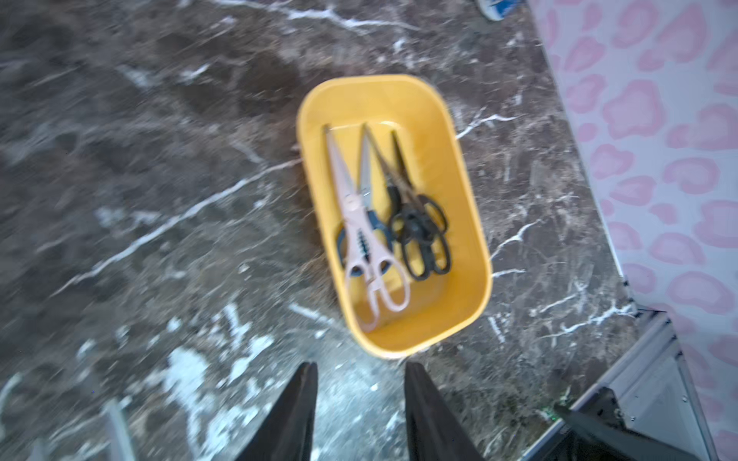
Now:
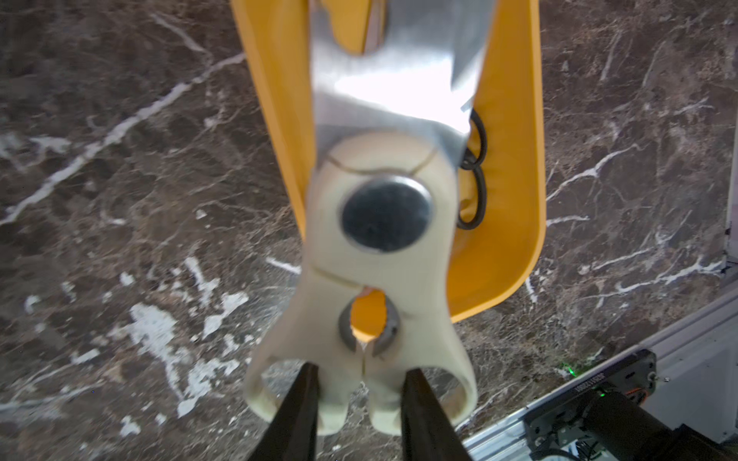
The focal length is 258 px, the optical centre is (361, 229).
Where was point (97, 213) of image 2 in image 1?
[164, 267]
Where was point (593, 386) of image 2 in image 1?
[573, 427]
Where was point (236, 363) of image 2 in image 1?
[255, 411]
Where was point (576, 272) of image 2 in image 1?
[528, 314]
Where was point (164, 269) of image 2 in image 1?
[207, 315]
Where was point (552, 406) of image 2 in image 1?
[545, 452]
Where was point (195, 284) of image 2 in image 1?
[230, 329]
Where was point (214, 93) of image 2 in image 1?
[264, 185]
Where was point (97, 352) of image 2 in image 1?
[129, 400]
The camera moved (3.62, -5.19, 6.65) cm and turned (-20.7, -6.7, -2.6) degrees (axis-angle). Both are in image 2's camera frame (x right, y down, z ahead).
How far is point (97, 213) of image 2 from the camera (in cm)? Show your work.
Match in image 1: (164, 267)
Lens distortion: small
With the camera's turn undone = (164, 267) rotated by (20.7, 6.7, 2.6) degrees = (206, 165)
Disparity in x = 206 - 97 = 109 px
Pixels from centre = 206 - 361 = -155 px
Depth = (focal length * move right - pixels from centre * move ahead) / disparity = (258 * 3.62 - (-155) * 6.65) / 109 = (933.96 - (-1030.75)) / 109 = 1964.71 / 109 = 18.0 cm
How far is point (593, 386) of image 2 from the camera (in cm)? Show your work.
Match in image 1: (573, 427)
Lens distortion: small, but non-square pixels can throw off triangulation
Estimated depth: about 32.7 cm
